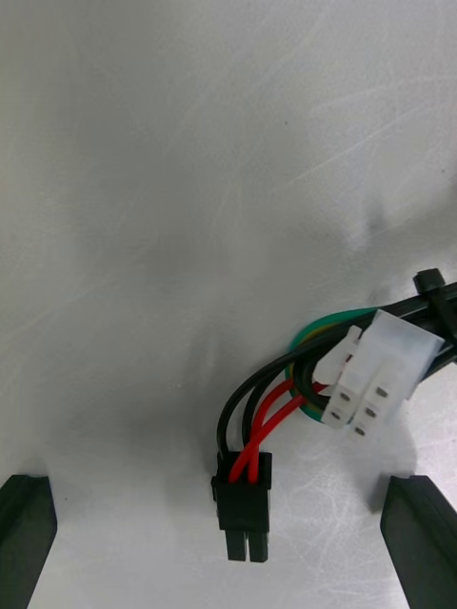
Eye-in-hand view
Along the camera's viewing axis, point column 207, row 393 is 9.3 cm out.
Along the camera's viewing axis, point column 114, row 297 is 8.4 cm out.
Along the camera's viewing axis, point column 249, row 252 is 8.3 cm out.
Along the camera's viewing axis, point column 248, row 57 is 7.2 cm out.
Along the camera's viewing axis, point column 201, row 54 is 7.1 cm out.
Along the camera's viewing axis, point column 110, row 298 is 8.4 cm out.
